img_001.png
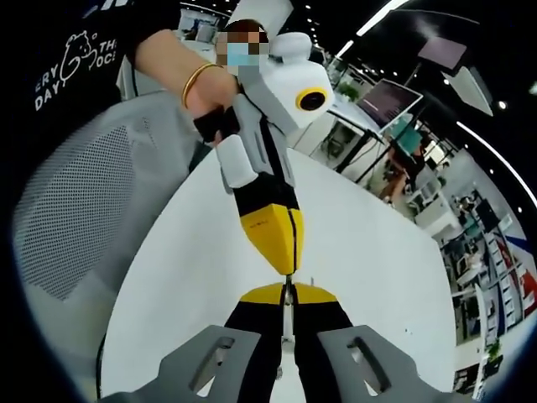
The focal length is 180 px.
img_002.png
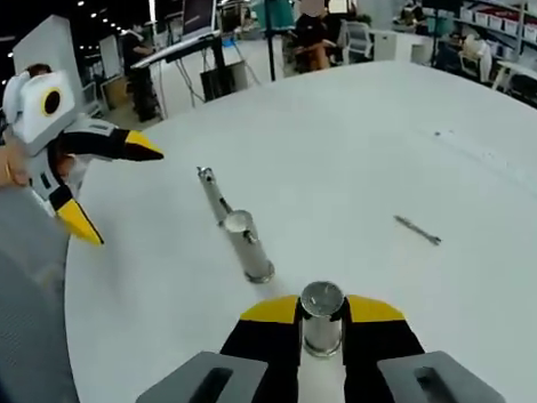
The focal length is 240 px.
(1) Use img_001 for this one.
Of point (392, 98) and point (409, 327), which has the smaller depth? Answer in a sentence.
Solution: Between point (392, 98) and point (409, 327), the one more in the foreground is point (409, 327).
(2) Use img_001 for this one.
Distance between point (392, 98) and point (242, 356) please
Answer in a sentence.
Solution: The segment joining point (392, 98) and point (242, 356) has a length of 81.0 centimeters.
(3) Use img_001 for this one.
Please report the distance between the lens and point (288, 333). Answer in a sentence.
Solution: Point (288, 333) is at a depth of 20.7 centimeters.
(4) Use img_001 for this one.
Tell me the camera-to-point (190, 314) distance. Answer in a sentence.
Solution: Point (190, 314) sits 17.3 centimeters from the camera.
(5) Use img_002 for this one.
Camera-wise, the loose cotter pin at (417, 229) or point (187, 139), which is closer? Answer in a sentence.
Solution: From the camera's viewpoint, the closer of the loose cotter pin at (417, 229) and point (187, 139) is the loose cotter pin at (417, 229).
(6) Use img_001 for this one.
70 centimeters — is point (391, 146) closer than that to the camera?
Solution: No.
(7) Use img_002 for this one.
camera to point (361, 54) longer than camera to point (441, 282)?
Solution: Yes.
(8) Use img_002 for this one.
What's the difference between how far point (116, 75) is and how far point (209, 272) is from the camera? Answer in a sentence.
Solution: Point (116, 75) is farther from the camera than point (209, 272) by 329.6 centimeters.
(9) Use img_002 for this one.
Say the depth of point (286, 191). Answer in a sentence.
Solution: The estimated depth of point (286, 191) from the camera is 27.0 centimeters.
